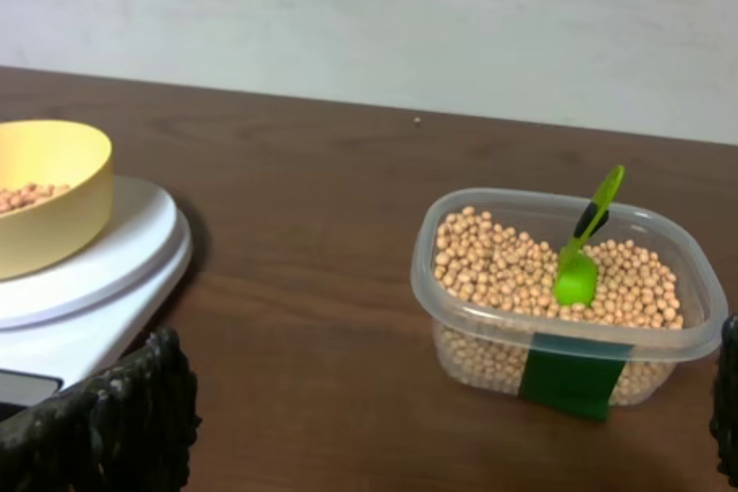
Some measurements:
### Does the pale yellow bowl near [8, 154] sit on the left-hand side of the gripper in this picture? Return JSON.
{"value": true}

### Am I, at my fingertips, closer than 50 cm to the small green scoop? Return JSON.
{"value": true}

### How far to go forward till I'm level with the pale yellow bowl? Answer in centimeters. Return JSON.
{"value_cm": 24.0}

